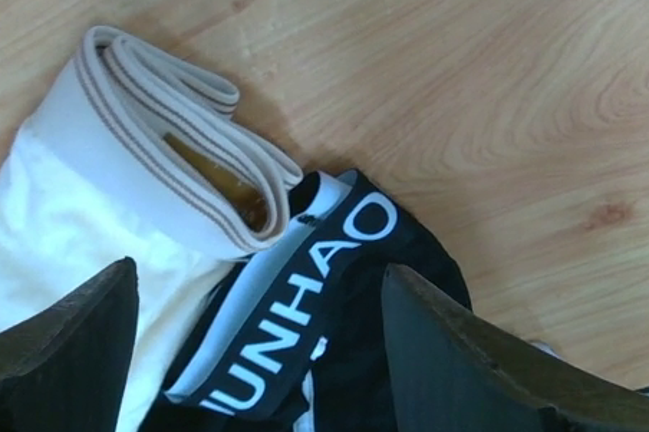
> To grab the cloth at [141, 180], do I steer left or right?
left
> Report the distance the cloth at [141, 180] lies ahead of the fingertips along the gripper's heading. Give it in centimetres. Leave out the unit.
4.5
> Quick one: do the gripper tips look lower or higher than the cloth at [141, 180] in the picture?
lower
